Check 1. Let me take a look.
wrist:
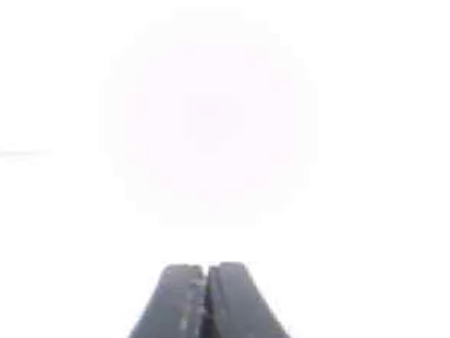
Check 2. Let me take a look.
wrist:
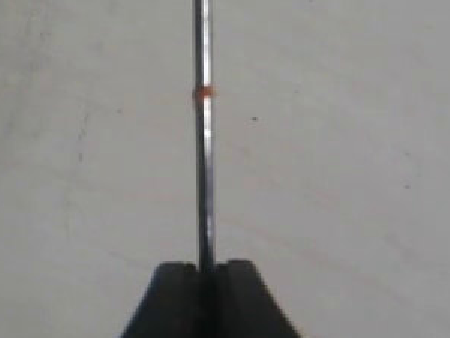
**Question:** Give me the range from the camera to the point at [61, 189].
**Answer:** 20 centimeters

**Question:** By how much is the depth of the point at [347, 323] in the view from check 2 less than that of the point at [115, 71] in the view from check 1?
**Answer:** 47 centimeters

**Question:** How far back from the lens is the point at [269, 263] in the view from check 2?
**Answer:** 19 centimeters

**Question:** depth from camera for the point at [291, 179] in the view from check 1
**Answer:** 63 centimeters

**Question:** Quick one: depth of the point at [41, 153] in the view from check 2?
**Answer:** 20 centimeters

